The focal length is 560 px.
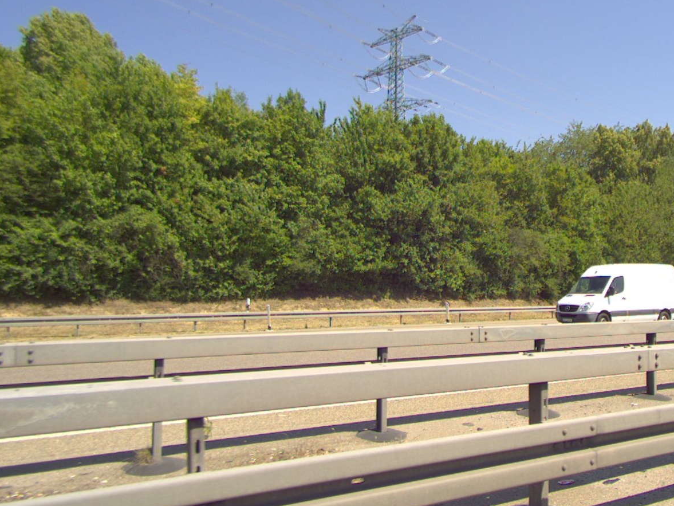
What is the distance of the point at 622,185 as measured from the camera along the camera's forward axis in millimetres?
47241

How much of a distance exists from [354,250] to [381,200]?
3.17 metres

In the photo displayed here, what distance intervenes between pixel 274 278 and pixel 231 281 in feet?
8.10

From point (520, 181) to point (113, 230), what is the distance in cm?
2945

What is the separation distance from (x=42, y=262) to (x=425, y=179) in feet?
69.6

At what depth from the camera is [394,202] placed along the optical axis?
106ft

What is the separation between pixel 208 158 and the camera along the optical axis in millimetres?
30474

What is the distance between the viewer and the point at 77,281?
25.7m

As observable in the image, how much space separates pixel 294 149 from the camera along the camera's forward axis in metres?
32.6

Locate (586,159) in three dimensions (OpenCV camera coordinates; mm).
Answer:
(26986, -9888, 58271)

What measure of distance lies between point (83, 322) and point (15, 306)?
2.60 metres

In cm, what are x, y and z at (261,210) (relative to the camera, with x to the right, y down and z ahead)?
(-391, -219, 3150)

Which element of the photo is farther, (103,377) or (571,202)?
(571,202)

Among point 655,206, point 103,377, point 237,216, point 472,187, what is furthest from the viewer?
point 655,206

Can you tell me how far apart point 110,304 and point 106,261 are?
1.80 meters

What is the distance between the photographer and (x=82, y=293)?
25864 mm

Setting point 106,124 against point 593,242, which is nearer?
point 106,124

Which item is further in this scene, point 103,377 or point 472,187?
point 472,187

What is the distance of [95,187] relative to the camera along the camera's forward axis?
2617 cm

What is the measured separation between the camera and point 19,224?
25560mm

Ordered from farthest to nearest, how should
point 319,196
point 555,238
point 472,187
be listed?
point 555,238
point 472,187
point 319,196

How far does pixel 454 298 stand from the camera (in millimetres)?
35867

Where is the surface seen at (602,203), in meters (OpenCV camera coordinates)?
(23.56, -4.33, 47.34)
